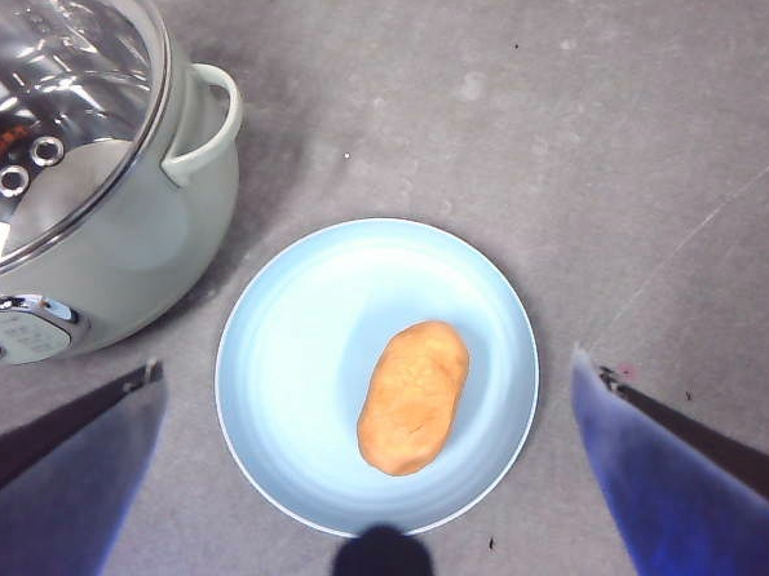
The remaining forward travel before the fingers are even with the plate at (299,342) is twenty-three centimetres.
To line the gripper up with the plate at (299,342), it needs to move five centimetres to the left.
